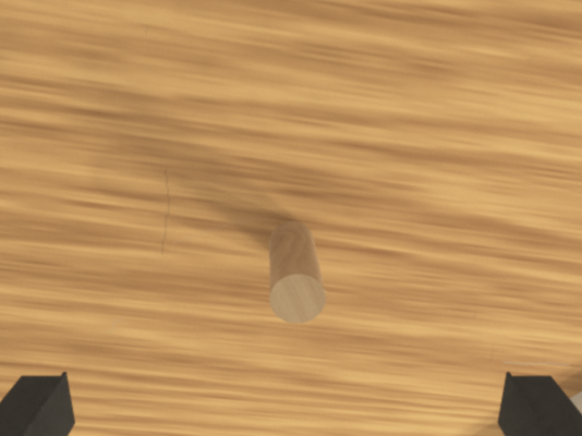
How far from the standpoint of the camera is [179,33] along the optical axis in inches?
7.28

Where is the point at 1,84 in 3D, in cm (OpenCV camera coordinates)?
(-11.4, -5.3, 18.9)

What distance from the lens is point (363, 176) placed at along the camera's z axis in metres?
0.209

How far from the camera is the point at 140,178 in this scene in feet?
0.672

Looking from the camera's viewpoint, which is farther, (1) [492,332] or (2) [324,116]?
(1) [492,332]

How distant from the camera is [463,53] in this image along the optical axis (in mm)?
192

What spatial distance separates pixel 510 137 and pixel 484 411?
14.8 cm

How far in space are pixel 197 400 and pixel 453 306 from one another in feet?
0.451

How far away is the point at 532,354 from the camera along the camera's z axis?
247mm

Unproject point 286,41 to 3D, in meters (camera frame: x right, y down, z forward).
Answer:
(-0.002, -0.069, 0.188)

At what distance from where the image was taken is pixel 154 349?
23.6 cm

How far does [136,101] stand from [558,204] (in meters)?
0.189

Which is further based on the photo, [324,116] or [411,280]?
[411,280]

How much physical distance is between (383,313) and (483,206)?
6.9 cm

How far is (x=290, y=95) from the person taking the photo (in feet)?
0.640

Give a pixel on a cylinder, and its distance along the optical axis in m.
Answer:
[294,274], 0.168 m

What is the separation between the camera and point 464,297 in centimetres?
23.3
